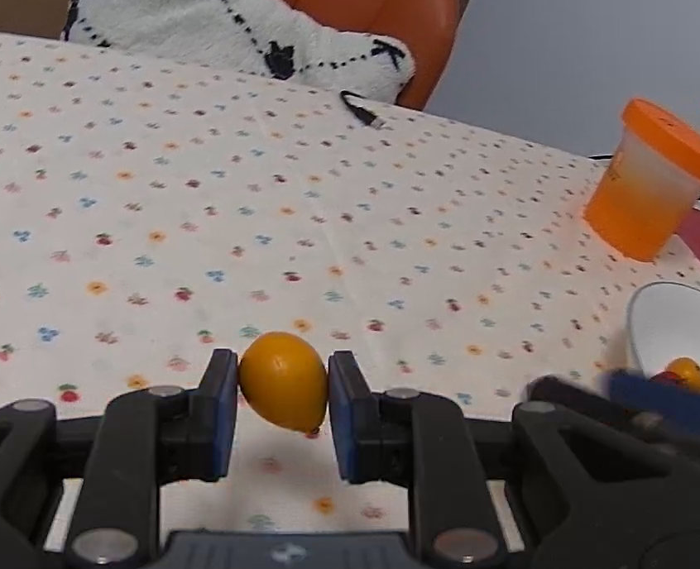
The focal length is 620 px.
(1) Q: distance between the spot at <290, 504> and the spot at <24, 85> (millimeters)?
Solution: 300 mm.
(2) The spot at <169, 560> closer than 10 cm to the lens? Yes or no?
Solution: Yes.
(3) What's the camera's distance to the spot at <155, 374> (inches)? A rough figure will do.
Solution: 9 in.
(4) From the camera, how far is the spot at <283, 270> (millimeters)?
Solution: 294 mm.
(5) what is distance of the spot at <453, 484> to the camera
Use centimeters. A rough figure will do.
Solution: 8 cm.
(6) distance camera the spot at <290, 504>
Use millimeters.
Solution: 200 mm.
